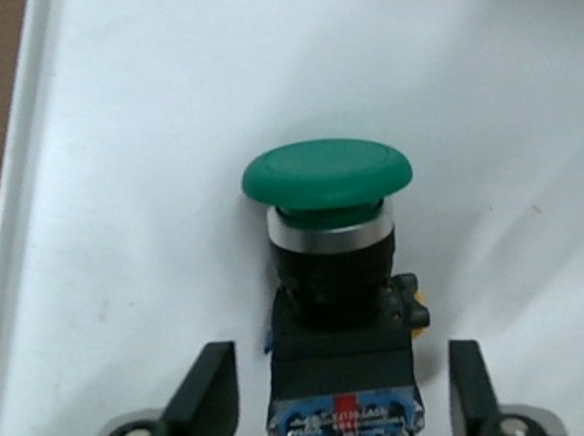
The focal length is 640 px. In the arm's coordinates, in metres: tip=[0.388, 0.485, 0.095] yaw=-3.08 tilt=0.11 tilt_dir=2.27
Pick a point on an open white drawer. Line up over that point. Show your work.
Open white drawer: at (35, 137)
Where the gripper would land: (340, 350)
Offset right in the image ≈ -0.101 m
Offset up in the image ≈ 0.049 m
Image right, in the arm's axes = (cos(yaw), sin(yaw)) = (cos(-3.08), sin(-3.08)) = (-0.998, -0.062)
Image up, in the arm's axes = (-sin(yaw), cos(yaw)) = (0.062, -0.998)
Move = offset right * image right + offset up * image up = -0.101 * (-0.998, -0.062) + 0.049 * (0.062, -0.998) = (0.104, -0.043) m
Target = tip + move = (0.388, 0.485) + (0.104, -0.043) = (0.492, 0.442) m
Distance to move = sqrt(0.104^2 + (-0.043)^2) = 0.113 m
Lined up before moving (within 0.02 m)? 0.113 >= 0.02, so no
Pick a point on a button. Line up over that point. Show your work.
Button: at (328, 283)
Where the gripper would land: (340, 350)
Offset right in the image ≈ -0.003 m
Offset up in the image ≈ 0.016 m
Image right, in the arm's axes = (cos(yaw), sin(yaw)) = (cos(-3.08), sin(-3.08)) = (-0.998, -0.062)
Image up, in the arm's axes = (-sin(yaw), cos(yaw)) = (0.062, -0.998)
Move = offset right * image right + offset up * image up = -0.003 * (-0.998, -0.062) + 0.016 * (0.062, -0.998) = (0.004, -0.016) m
Target = tip + move = (0.388, 0.485) + (0.004, -0.016) = (0.392, 0.469) m
Distance to move = sqrt(0.004^2 + (-0.016)^2) = 0.016 m
Lined up before moving (within 0.02 m)? 0.016 < 0.02, so yes
